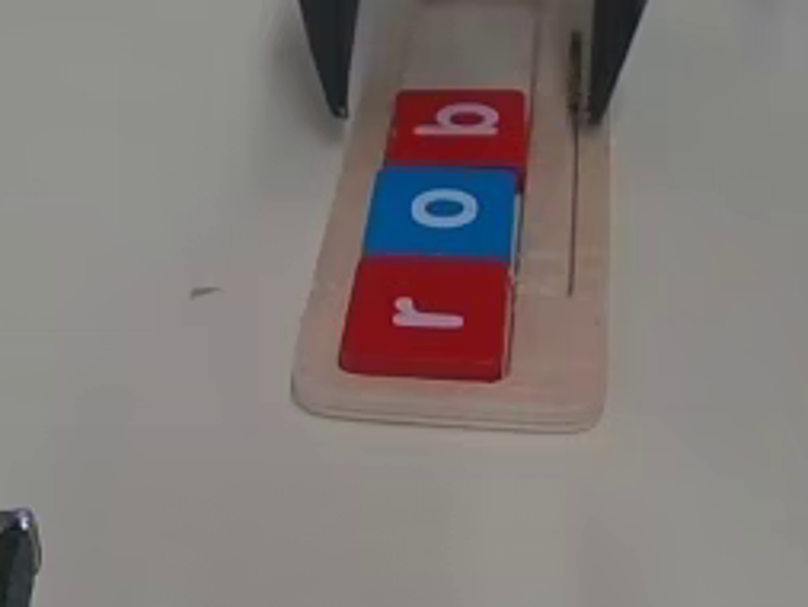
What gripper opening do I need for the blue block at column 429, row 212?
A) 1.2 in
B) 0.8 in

A) 1.2 in

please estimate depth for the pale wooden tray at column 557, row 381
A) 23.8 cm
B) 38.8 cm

A) 23.8 cm

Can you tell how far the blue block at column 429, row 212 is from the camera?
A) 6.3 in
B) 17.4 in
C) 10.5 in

C) 10.5 in

